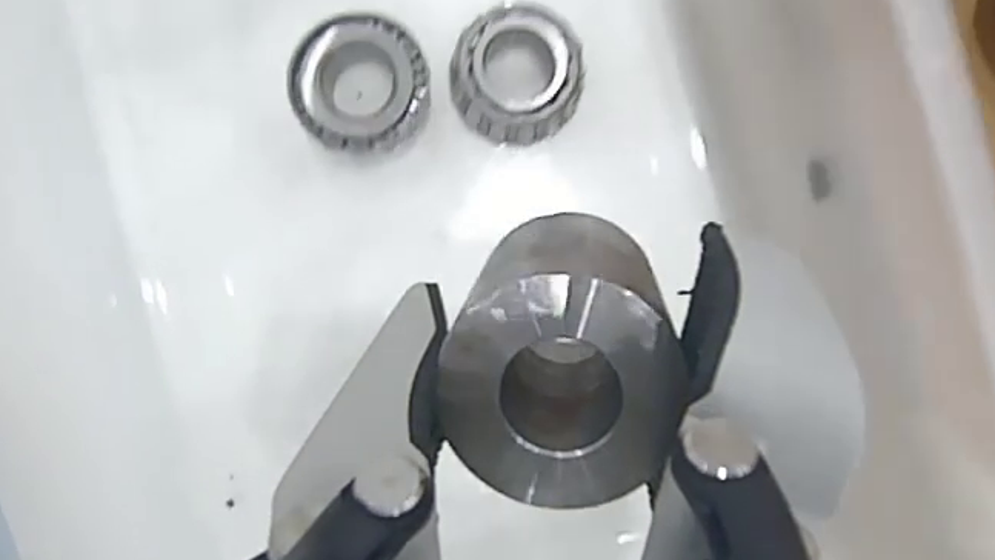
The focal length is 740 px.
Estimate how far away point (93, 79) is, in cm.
20.8
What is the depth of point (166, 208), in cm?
20.9
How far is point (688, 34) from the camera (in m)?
0.209
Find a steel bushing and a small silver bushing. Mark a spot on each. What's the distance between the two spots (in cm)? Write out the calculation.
Steel bushing: at (515, 68), depth: about 20.5 cm
Small silver bushing: at (535, 339), depth: about 11.1 cm
Offset in the image plane: about 6.9 cm
Depth offset = 20.5 - 11.1 = 9.4 cm
Distance = sqrt(offset in the image plane^2 + depth offset^2) = sqrt(6.9^2 + 9.4^2) = 11.7 cm
